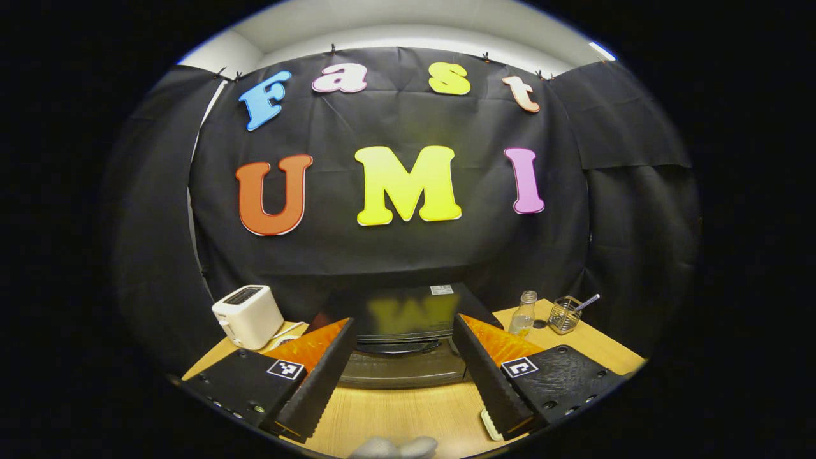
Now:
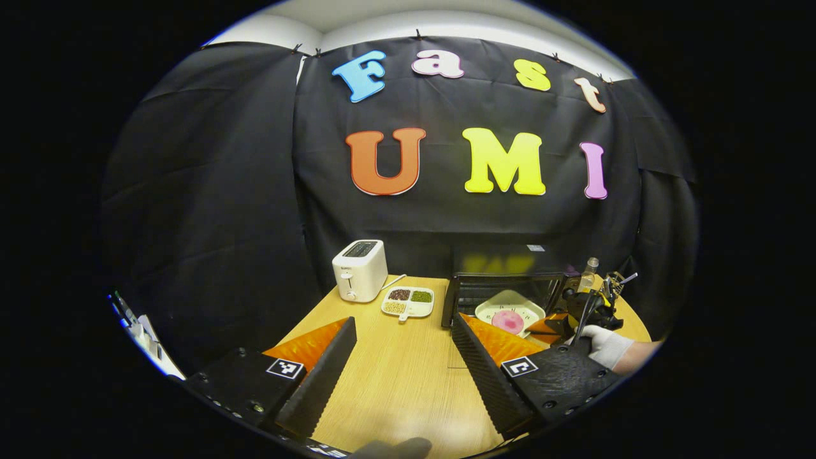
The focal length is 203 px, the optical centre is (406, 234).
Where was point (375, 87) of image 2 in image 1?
[272, 111]
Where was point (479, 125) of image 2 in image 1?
[375, 144]
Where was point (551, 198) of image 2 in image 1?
[471, 220]
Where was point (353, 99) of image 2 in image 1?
[249, 127]
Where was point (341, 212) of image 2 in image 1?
[232, 254]
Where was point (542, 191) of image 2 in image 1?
[456, 214]
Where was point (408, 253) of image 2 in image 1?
[305, 298]
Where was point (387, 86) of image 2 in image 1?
[284, 109]
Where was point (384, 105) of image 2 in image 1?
[276, 131]
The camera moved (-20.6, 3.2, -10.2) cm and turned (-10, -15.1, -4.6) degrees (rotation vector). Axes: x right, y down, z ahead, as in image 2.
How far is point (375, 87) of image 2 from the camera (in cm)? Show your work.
In image 1: (272, 111)
Lens distortion: too large to triangulate
Depth by eye ≈ 65.5 cm
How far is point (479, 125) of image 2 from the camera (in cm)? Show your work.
In image 1: (375, 144)
Lens distortion: too large to triangulate
Depth by eye ≈ 66.4 cm
